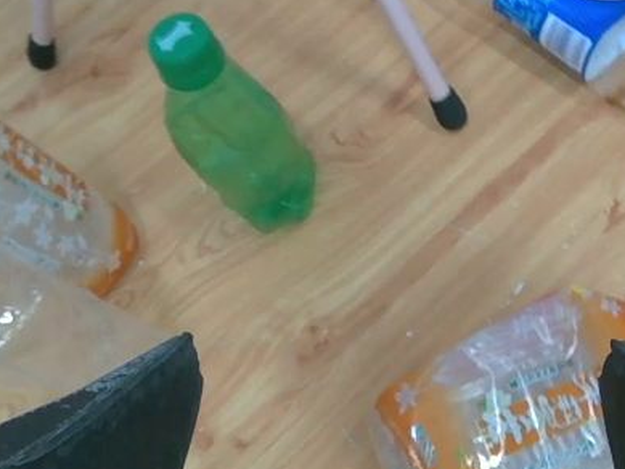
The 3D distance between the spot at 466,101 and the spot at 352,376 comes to 7.7 in.
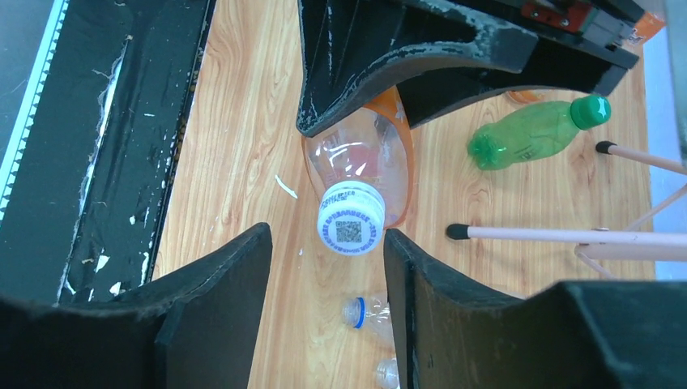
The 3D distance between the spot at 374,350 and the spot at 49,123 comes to 15.3 in.
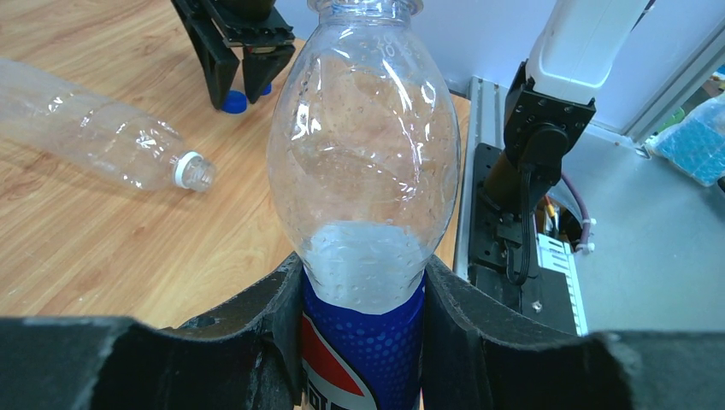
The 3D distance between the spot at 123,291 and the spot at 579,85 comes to 15.0 in.
